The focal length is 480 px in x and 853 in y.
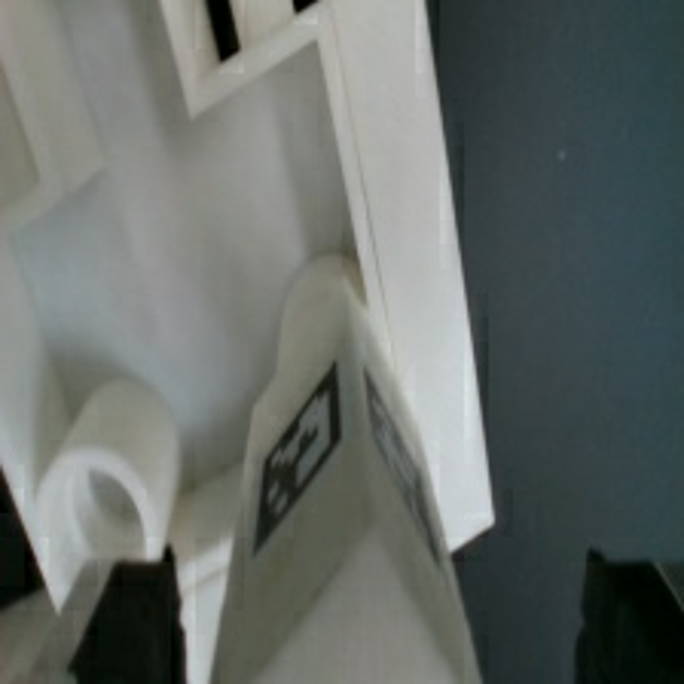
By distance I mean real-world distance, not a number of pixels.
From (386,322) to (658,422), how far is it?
0.375ft

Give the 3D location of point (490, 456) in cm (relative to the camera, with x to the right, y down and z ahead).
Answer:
(5.1, 2.4, 17.1)

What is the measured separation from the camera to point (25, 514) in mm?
129

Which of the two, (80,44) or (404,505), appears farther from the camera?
(80,44)

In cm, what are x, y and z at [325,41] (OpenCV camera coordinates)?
(-0.5, -3.8, 11.0)

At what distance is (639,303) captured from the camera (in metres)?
0.164

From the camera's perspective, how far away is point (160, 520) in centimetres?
13.6

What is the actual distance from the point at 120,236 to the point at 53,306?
0.024 m

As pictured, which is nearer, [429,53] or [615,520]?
[429,53]

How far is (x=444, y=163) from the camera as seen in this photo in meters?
0.118

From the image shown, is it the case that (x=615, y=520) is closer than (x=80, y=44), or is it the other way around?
(x=80, y=44)

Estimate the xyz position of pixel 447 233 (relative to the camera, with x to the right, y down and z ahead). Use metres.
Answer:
(0.025, -0.015, 0.121)

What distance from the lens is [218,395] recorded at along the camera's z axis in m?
0.154

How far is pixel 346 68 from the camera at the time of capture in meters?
0.111

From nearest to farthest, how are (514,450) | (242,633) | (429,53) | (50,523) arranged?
(242,633)
(429,53)
(50,523)
(514,450)

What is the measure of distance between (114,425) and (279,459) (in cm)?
6.5

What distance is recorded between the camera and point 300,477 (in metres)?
0.086

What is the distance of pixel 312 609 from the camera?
63mm

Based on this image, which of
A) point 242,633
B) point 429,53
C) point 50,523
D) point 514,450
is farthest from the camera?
point 514,450

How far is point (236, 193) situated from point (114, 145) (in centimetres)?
3.4

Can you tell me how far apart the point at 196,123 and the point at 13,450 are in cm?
6.9

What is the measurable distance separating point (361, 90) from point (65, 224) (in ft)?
0.294

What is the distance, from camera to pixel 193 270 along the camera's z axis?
14.5 centimetres
